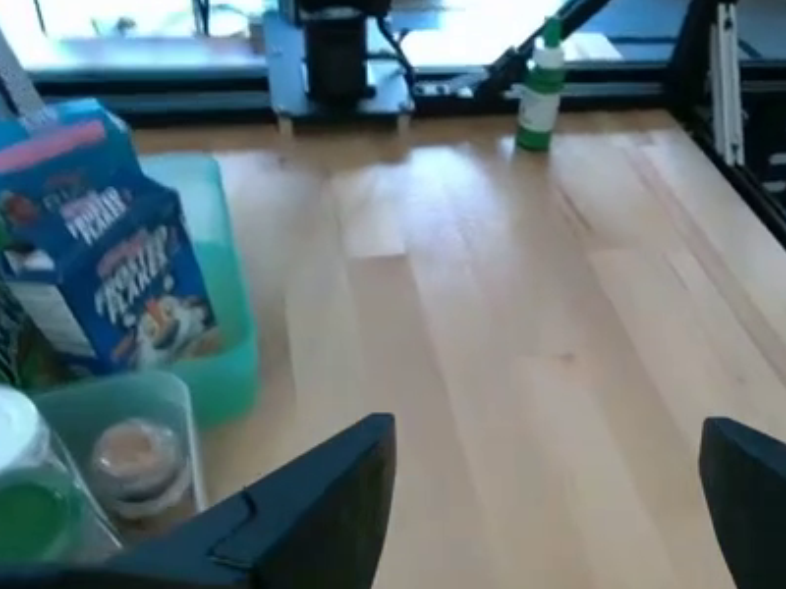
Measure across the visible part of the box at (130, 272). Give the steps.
Actual span ≈ 8.5 cm
Endpoints: (24, 304), (194, 253)
Apparent span = √((194 - 24)² + (304 - 253)²) = 177 px
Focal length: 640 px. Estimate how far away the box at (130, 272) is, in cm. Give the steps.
Depth = focal length × actual span / apparent span = 640 × 8.5 / 177 = 30.7 cm
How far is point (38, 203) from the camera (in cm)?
29.2
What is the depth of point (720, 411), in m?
0.427
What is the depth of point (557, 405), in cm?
41.3
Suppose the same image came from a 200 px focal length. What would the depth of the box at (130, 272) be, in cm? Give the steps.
Depth = focal length × actual span / apparent span = 200 × 8.5 / 177 = 9.6 cm
